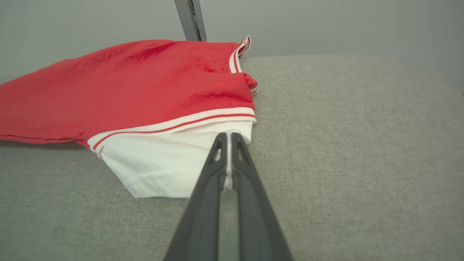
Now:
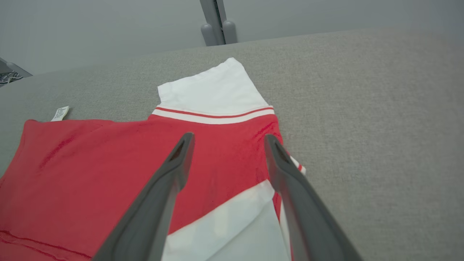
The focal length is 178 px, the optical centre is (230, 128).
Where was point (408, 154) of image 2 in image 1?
[392, 190]
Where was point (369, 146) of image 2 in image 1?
[344, 178]
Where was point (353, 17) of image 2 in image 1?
[330, 48]
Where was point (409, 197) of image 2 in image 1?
[396, 247]
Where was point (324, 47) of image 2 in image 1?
[296, 66]
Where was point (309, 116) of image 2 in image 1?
[274, 138]
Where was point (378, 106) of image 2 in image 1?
[355, 130]
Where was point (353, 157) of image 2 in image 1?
[325, 190]
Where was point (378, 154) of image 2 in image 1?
[356, 188]
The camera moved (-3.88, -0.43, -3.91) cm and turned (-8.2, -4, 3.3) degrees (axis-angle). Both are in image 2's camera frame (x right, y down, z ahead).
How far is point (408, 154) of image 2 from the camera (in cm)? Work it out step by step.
Same point in image 1: (392, 190)
Lens distortion: too large to triangulate
Estimated depth: about 17.6 cm
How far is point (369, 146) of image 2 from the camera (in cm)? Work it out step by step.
Same point in image 1: (344, 178)
Lens distortion: small
Corrected for the turn = (344, 178) rotated by (8.2, 4, -3.3) degrees = (361, 146)
Parallax in x = 361 - 369 = -8 px, too small to triangulate
Estimated depth: about 18.6 cm
